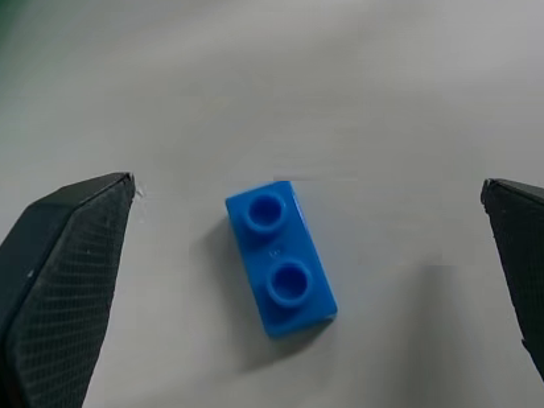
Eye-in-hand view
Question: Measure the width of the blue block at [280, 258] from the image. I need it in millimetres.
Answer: 17 mm.

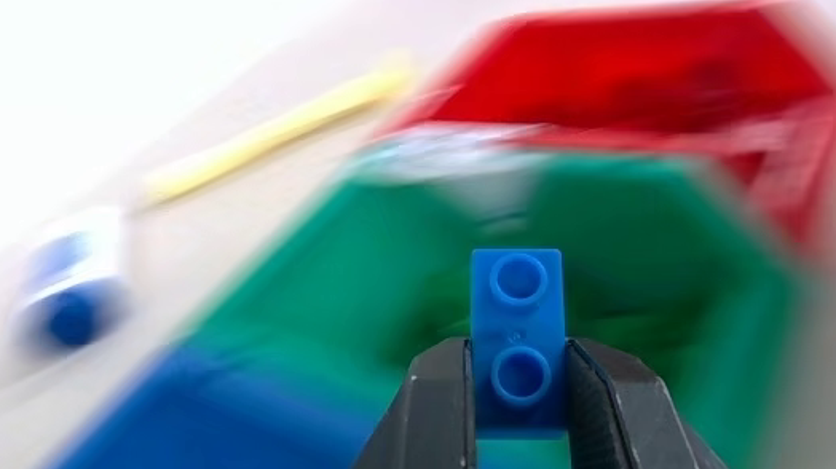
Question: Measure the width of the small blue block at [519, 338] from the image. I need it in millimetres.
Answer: 14 mm.

